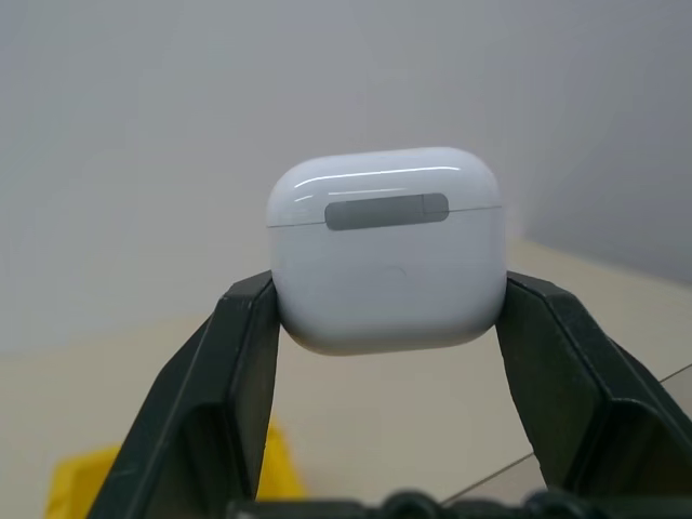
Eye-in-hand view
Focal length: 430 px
Q1. Now find how far the case at column 387, row 248 is from the point at column 521, row 389. No need to be exact.
A1. 0.04 meters.

Q2. How far off is the point at column 627, row 359 from the point at column 473, row 329? No need to be exact.
A2. 0.03 meters.

Q3. whats closer to the camera the case at column 387, row 248 or the point at column 647, row 37
A3. The case at column 387, row 248.

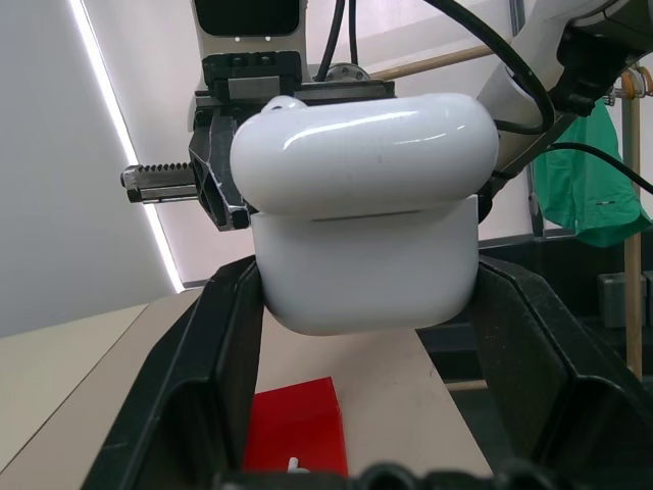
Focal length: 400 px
Q4. Now find how far the point at column 608, row 17 is from the point at column 359, row 369. No need to be exact.
A4. 0.30 meters.

Q5. How far off is the point at column 286, row 132 from the point at column 387, row 178? No need to be exact.
A5. 0.02 meters.

Q6. whats closer to the camera the point at column 359, row 369 or the point at column 599, row 51
A6. The point at column 599, row 51.

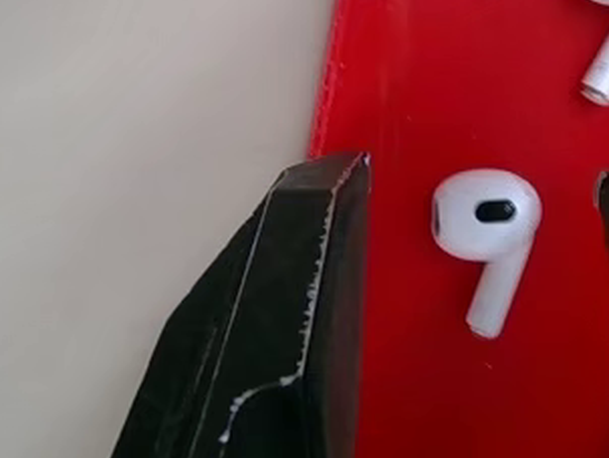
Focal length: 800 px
Q7. Now find how far the point at column 194, row 158 is from the point at column 265, row 333. No need to be exact.
A7. 0.07 meters.

Q8. How far off is the point at column 257, row 241 from the point at column 9, row 69? No need to be exact.
A8. 0.07 meters.

Q9. whats closer to the camera the point at column 257, row 241 or the point at column 194, row 158
A9. The point at column 257, row 241.

